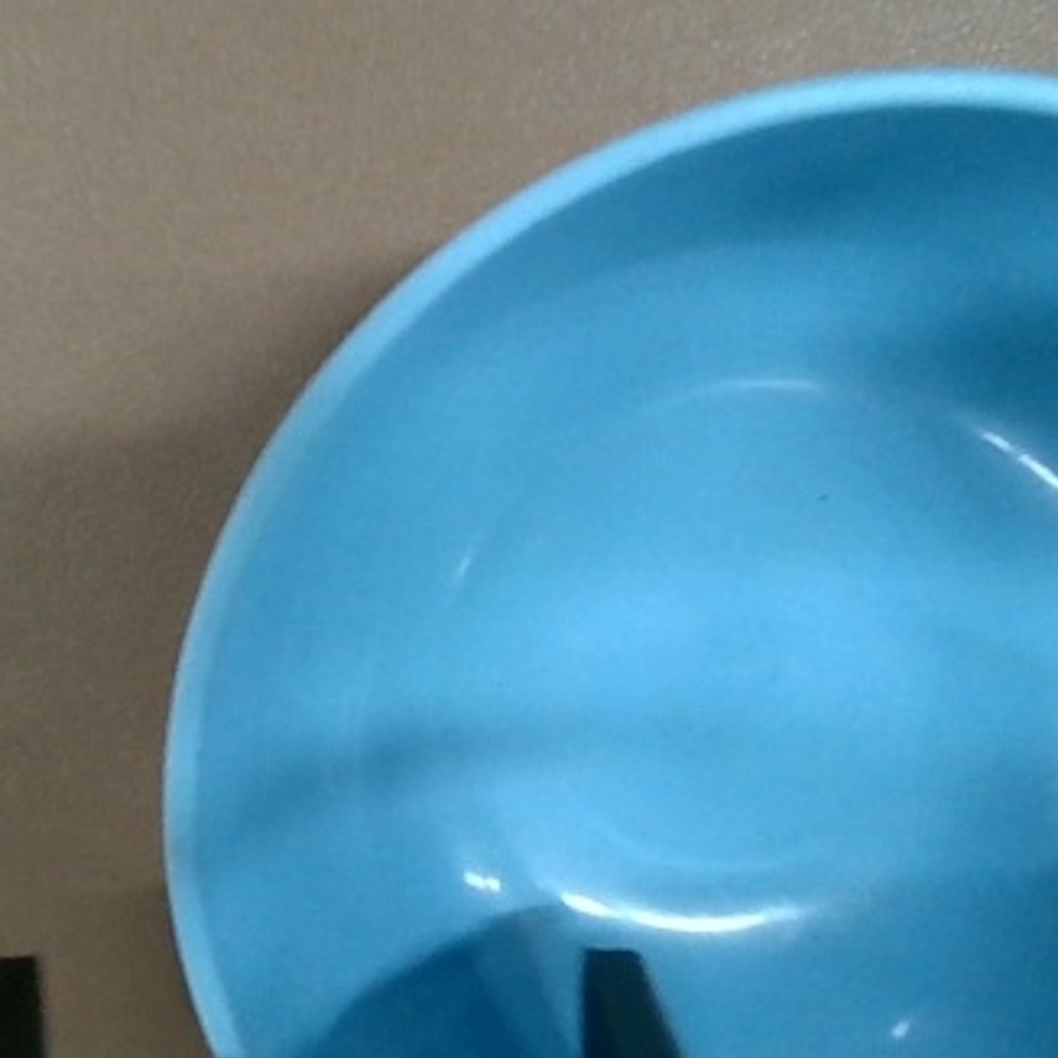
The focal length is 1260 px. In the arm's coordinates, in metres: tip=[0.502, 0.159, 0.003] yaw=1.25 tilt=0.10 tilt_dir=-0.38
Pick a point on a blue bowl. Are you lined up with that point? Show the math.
Blue bowl: pixel (832, 572)
Where the gripper would land: (314, 1005)
Offset right in the picture: about 0.066 m
Offset up in the picture: about 0.056 m
Picture right, in the arm's axes = (cos(yaw), sin(yaw)) = (cos(1.25), sin(1.25)) = (0.315, 0.949)
Picture up, in the arm's axes = (-sin(yaw), cos(yaw)) = (-0.949, 0.315)
Move = offset right * picture right + offset up * picture up = 0.066 * (0.315, 0.949) + 0.056 * (-0.949, 0.315) = (-0.032, 0.080) m
Goal = tip + move = (0.502, 0.159) + (-0.032, 0.080) = (0.470, 0.239) m
Length of the move = sqrt((-0.032)^2 + 0.080^2) = 0.086 m
Lined up (within 0.02 m)? 0.086 >= 0.02, so no
